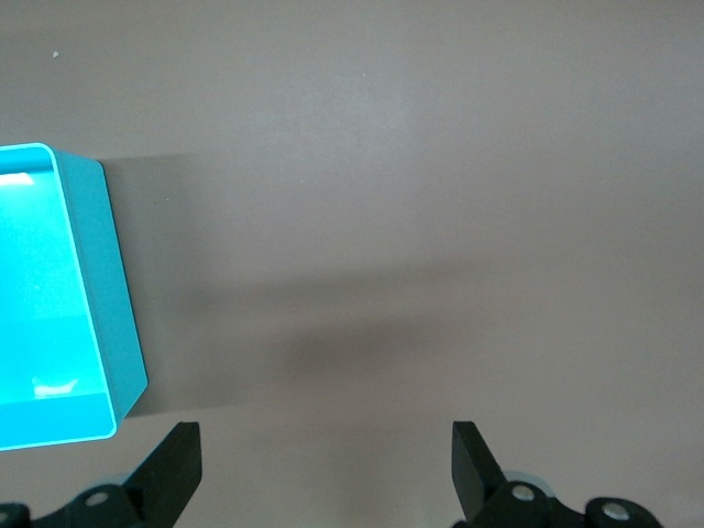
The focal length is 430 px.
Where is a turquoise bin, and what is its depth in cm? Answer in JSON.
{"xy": [72, 363], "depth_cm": 56.4}
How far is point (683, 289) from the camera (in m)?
0.56
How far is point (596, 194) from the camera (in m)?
0.53
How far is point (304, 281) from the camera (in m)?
0.55
